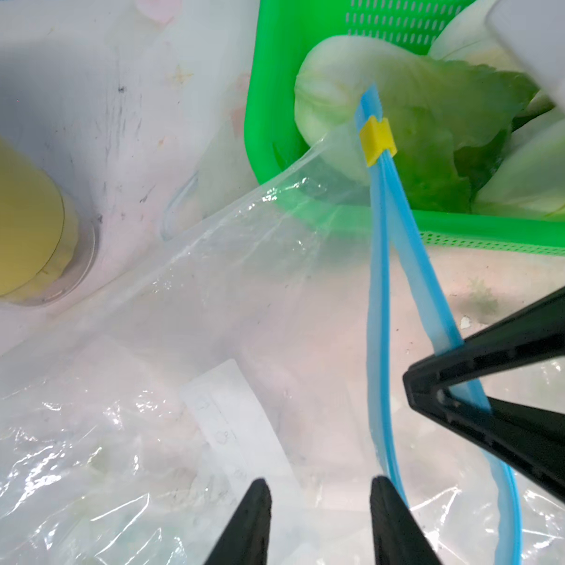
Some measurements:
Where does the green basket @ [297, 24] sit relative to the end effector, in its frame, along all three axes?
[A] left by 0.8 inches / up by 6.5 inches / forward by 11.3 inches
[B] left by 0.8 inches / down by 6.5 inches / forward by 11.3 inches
A
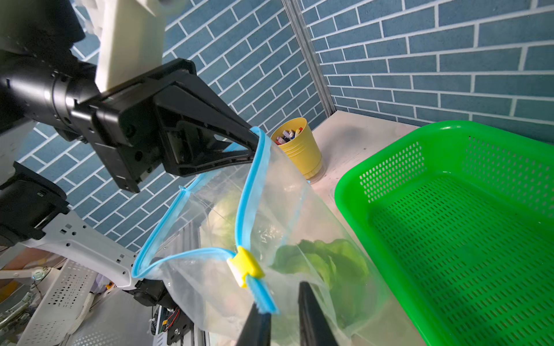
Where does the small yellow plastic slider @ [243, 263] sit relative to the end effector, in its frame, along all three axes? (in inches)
left by 0.7 inches / up by 0.7 inches / forward by 0.0 inches
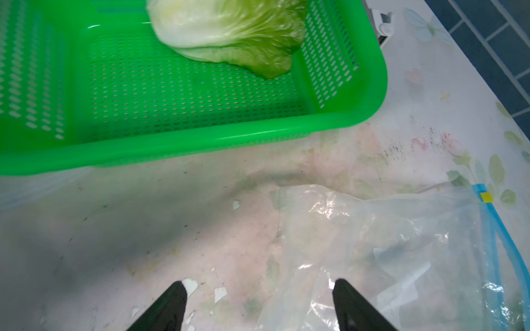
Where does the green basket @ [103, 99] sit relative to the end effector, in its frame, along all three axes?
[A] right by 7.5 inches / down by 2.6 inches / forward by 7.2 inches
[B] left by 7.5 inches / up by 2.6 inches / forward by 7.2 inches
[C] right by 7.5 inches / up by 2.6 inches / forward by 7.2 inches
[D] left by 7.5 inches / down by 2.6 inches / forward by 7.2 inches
B
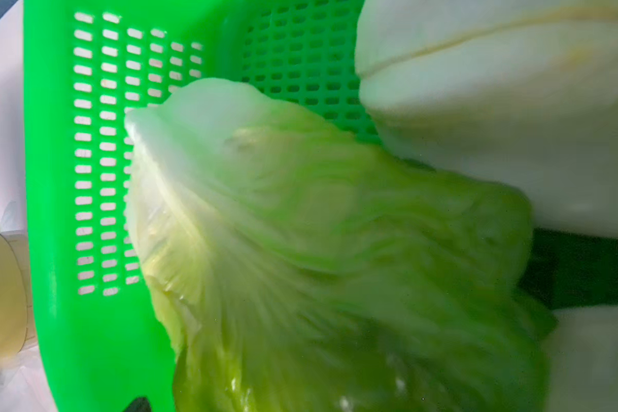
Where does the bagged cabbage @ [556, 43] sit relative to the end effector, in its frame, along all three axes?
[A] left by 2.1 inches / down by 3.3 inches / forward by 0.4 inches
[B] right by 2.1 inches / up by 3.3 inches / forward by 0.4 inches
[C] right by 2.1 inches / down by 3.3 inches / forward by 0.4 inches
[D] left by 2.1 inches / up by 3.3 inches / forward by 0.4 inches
B
